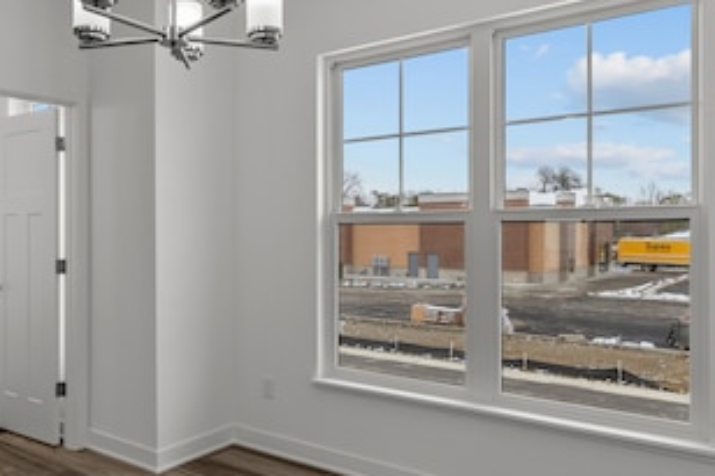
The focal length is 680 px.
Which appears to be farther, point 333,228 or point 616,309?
point 333,228

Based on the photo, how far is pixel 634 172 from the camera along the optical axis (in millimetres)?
3026

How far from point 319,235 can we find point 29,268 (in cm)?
191

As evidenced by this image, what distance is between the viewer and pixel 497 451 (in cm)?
325

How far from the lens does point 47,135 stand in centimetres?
392

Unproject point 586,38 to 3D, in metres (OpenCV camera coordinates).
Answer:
(0.98, -0.88, 3.14)

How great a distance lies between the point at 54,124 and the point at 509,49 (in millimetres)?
2621

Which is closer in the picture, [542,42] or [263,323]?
[542,42]

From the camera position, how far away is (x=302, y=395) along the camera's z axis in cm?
385

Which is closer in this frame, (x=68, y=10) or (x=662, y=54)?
(x=662, y=54)

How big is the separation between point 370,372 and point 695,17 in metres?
2.22

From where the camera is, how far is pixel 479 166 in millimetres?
3360

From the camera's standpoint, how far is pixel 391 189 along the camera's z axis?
3665 mm

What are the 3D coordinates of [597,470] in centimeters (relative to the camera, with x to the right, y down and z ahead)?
(98, 97, 301)

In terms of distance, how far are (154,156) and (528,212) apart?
194 centimetres

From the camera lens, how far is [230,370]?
4121 millimetres

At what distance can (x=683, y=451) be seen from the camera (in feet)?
9.22

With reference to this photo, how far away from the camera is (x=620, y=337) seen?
10.1ft

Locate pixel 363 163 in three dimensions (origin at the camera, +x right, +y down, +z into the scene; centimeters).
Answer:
(1, -41, 377)

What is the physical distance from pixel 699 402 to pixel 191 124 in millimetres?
2786

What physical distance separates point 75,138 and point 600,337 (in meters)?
3.00
